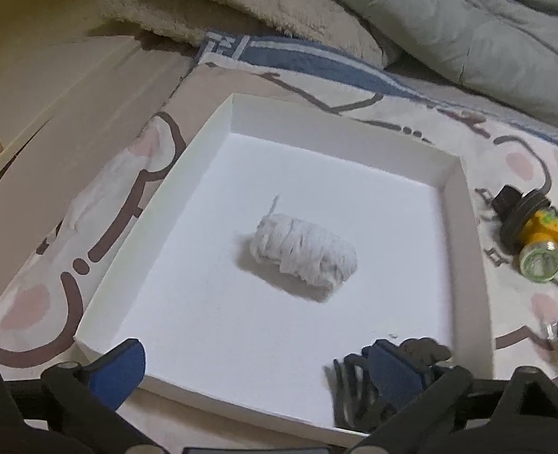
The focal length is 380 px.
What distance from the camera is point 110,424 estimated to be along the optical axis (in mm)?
65

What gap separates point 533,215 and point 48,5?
0.927m

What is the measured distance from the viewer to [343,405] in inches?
9.12

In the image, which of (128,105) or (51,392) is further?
(128,105)

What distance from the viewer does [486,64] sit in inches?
22.79

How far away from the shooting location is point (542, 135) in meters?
0.499

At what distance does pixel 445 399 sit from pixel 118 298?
229 millimetres

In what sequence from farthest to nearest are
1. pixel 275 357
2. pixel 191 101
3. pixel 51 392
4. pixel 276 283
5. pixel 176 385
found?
pixel 191 101, pixel 276 283, pixel 275 357, pixel 176 385, pixel 51 392

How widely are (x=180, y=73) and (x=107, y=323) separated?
0.441 metres

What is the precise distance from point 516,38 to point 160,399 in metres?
0.826

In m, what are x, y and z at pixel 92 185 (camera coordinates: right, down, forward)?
(-0.171, -0.040, 0.320)

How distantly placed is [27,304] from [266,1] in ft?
1.705

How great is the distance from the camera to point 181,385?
0.195 meters

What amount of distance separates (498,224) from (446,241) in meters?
0.090

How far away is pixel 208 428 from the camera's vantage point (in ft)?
0.700

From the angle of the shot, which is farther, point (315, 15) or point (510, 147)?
point (315, 15)

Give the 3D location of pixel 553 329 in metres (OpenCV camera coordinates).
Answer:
(0.270, 0.093, 0.292)

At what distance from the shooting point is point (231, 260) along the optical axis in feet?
1.029

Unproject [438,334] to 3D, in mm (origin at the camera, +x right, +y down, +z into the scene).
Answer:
(133, 87, 287)

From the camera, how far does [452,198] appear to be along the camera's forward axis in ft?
1.255

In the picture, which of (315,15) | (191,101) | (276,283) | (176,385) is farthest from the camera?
(315,15)

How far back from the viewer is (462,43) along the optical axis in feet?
1.870

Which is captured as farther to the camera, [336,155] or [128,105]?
[128,105]
